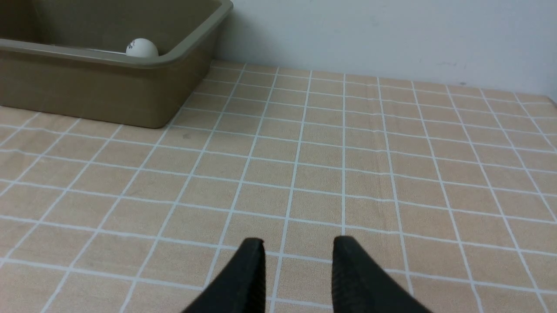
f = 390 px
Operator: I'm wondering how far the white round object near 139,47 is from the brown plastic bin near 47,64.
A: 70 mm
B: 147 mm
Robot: B
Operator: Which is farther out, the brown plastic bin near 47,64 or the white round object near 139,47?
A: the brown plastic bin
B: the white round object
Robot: B
